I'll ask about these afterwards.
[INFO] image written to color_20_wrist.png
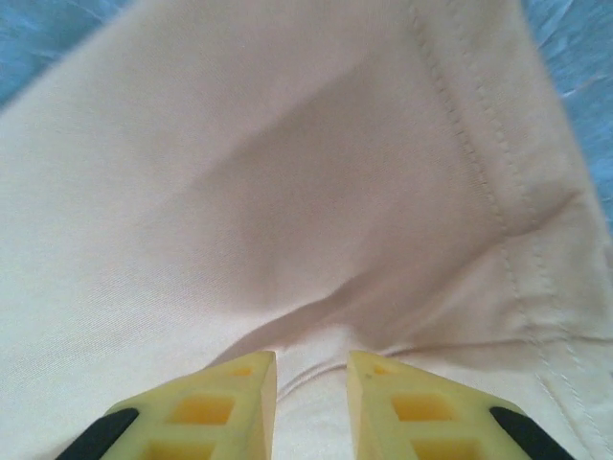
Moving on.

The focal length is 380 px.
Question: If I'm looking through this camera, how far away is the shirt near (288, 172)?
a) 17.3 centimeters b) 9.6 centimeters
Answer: b

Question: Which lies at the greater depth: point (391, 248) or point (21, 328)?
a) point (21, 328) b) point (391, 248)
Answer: a

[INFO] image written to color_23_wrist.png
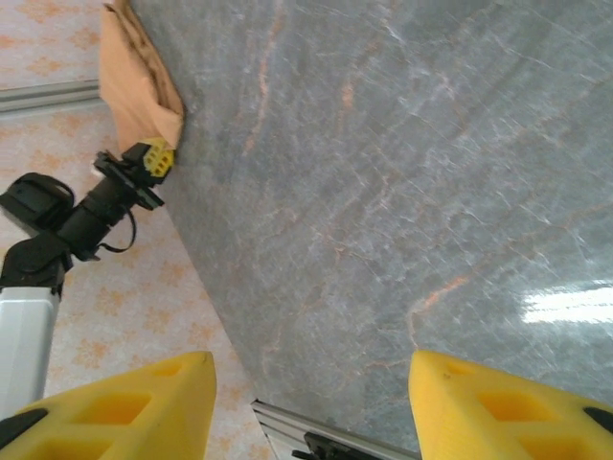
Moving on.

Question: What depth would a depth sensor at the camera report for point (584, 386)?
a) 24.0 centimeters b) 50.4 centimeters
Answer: a

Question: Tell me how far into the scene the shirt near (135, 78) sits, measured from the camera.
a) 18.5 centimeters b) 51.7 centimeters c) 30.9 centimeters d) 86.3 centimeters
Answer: b

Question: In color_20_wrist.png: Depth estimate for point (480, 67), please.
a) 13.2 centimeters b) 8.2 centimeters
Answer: b

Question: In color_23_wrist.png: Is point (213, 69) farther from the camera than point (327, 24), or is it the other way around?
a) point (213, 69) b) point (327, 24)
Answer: a

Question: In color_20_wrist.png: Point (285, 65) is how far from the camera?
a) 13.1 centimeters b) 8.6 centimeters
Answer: b

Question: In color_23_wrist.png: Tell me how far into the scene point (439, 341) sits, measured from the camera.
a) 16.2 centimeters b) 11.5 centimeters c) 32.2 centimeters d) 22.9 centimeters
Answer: c

